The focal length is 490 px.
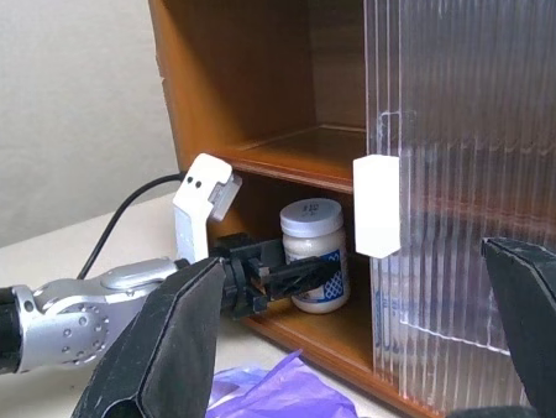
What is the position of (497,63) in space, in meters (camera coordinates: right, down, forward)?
(0.095, -0.063, 0.208)

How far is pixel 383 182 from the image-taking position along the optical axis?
0.859 ft

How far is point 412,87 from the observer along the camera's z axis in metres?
0.240

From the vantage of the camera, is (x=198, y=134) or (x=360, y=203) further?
(x=198, y=134)

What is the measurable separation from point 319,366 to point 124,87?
0.709 metres

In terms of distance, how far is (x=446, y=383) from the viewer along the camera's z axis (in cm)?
27.9

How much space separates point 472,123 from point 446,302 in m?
0.098

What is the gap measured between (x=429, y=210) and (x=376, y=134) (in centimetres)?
5.0

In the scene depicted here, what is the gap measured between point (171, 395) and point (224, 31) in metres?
0.390

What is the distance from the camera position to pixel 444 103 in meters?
0.231

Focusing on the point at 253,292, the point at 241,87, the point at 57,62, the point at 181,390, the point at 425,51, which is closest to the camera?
the point at 181,390

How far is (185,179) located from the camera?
1.214 ft

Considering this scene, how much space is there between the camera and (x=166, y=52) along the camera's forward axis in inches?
15.76

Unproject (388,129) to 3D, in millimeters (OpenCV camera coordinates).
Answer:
(58, -42, 257)

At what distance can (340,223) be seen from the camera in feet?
1.252

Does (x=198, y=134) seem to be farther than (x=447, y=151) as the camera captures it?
Yes

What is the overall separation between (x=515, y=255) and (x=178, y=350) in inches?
2.55

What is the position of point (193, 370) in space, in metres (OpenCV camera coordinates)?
(-0.015, 0.028, 0.085)

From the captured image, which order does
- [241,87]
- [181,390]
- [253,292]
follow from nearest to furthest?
1. [181,390]
2. [253,292]
3. [241,87]

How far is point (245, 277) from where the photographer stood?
355 millimetres

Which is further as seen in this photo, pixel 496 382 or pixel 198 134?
pixel 198 134

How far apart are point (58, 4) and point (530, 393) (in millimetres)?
902

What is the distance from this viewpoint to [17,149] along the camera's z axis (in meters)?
0.811
